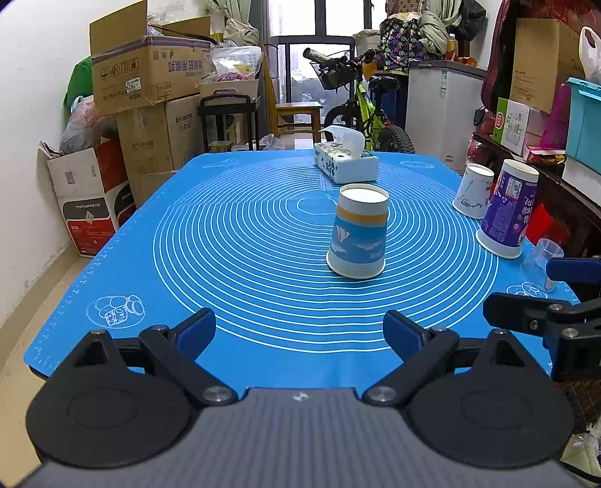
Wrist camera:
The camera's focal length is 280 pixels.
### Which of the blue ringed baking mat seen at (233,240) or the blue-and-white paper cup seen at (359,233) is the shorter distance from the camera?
the blue-and-white paper cup

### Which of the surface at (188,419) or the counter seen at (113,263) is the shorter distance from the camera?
the surface at (188,419)

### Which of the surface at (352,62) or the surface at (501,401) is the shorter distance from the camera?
the surface at (501,401)

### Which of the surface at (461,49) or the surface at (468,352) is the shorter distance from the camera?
the surface at (468,352)

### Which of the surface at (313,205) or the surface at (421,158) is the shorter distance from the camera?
the surface at (313,205)

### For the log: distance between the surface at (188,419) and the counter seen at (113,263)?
Estimated: 13.5 inches.

